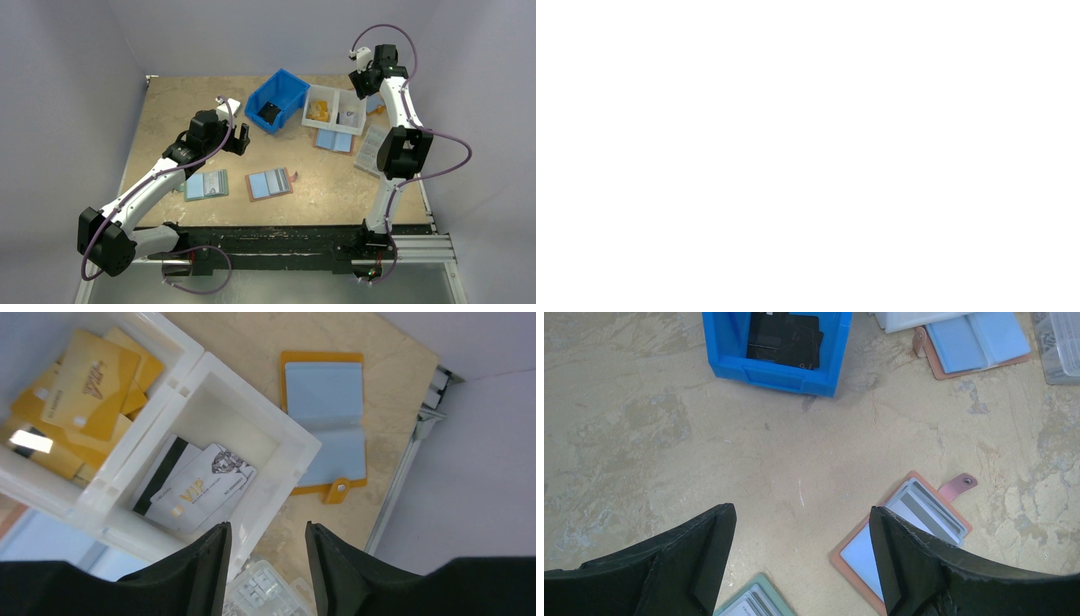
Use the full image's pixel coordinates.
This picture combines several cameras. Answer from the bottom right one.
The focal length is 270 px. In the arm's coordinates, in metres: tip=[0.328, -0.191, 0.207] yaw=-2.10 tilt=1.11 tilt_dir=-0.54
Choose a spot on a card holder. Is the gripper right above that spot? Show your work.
Card holder: pixel (856, 556)
Going straight down, the gripper lands at: (802, 527)
Error right in the picture ≈ 0.065 m
Error up in the picture ≈ -0.032 m
Picture right, in the arm's axes = (cos(yaw), sin(yaw)) = (cos(-2.10), sin(-2.10)) = (-0.505, -0.863)
Picture up, in the arm's axes = (-sin(yaw), cos(yaw)) = (0.863, -0.505)
Move = error right · picture right + error up · picture up = 0.065 · (-0.505, -0.863) + (-0.032) · (0.863, -0.505) = (-0.060, -0.040) m
Target = tip + move = (0.328, -0.191) + (-0.060, -0.040) = (0.268, -0.231) m
Length of the move = √((-0.060)² + (-0.040)²) = 0.072 m
Lined up (within 0.02 m)? 0.072 ≥ 0.02, so no
